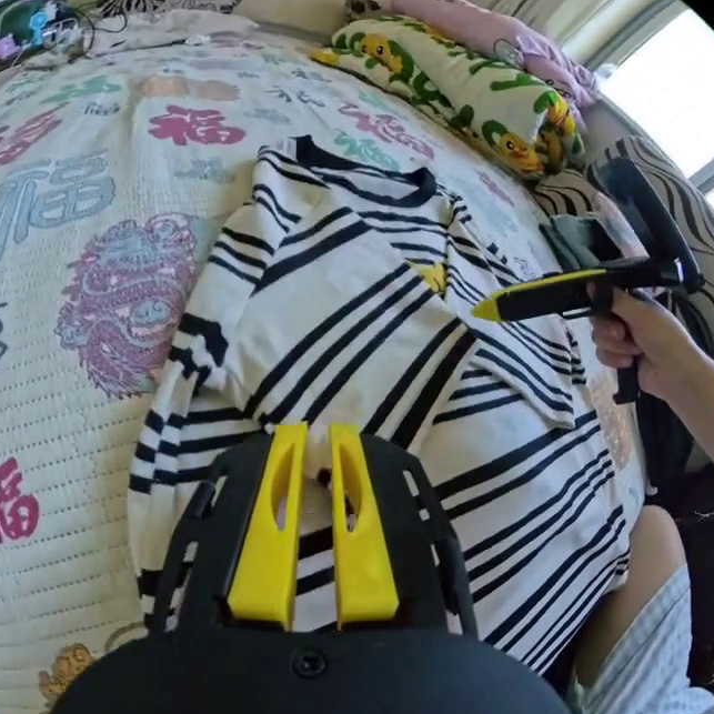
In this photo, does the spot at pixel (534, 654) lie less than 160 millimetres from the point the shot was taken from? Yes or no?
No.
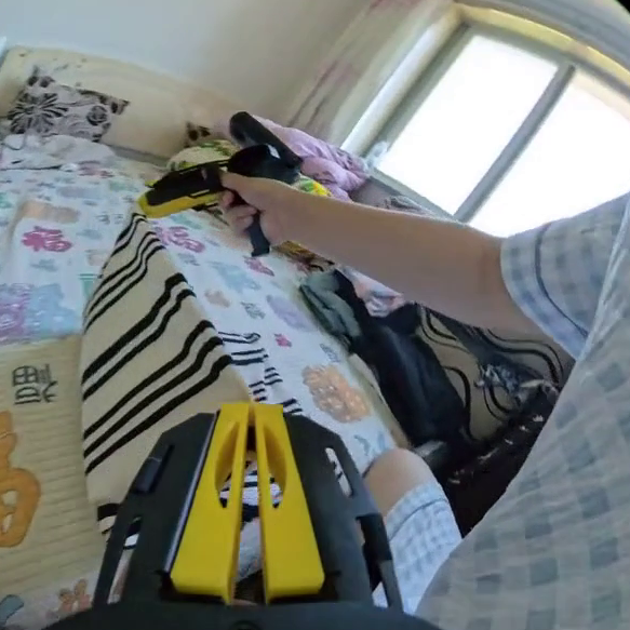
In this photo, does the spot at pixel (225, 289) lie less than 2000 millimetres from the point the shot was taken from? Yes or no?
Yes.
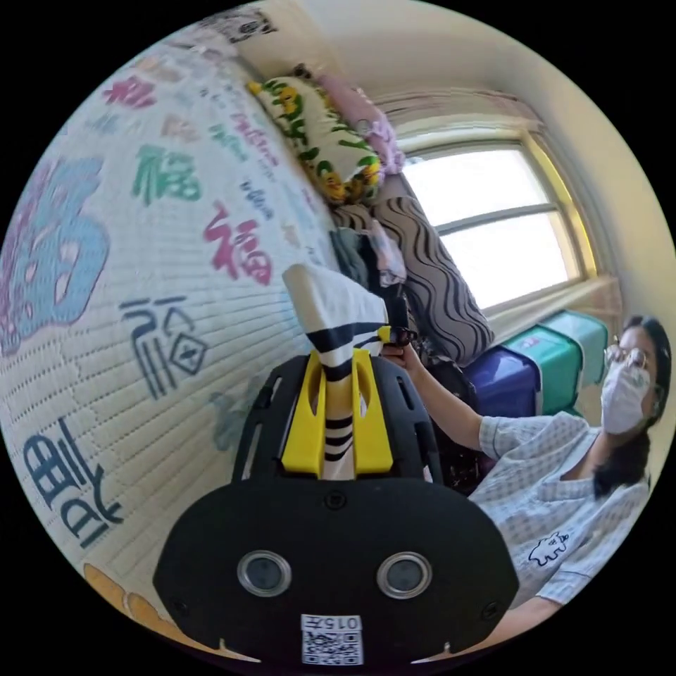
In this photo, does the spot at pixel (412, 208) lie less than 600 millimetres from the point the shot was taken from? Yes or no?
No.
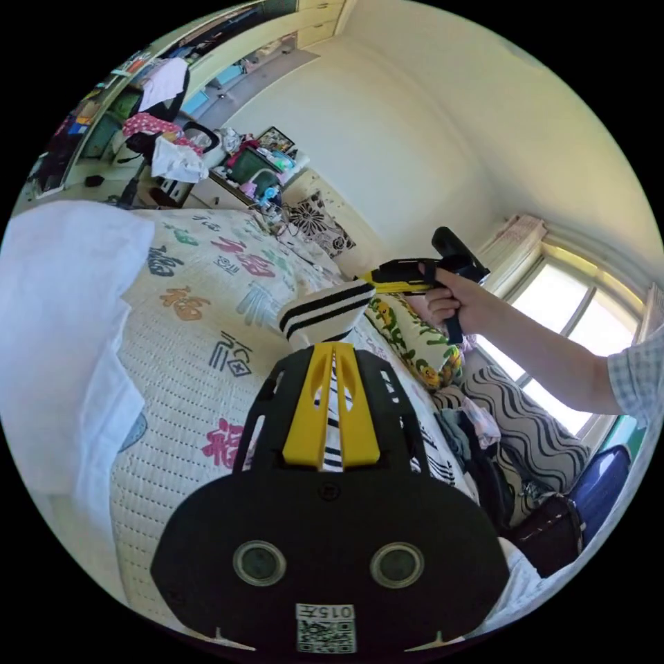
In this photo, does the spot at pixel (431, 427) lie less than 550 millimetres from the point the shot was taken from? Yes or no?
No.
